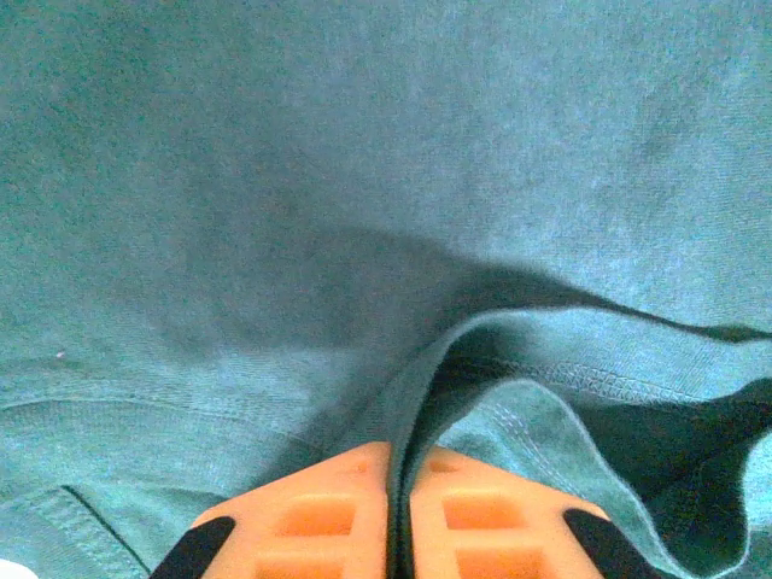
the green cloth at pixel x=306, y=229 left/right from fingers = 2.1 cm to the left.
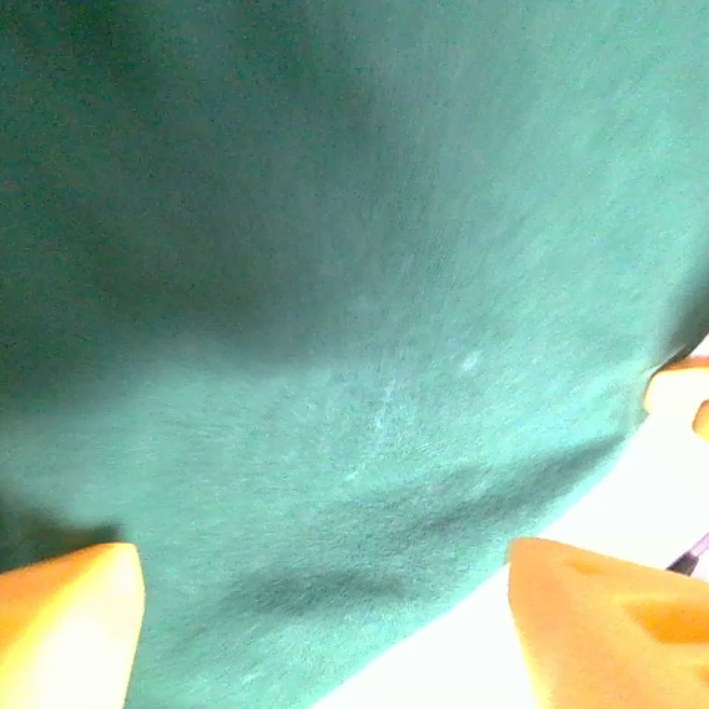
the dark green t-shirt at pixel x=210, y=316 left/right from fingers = 1.9 cm to the left.
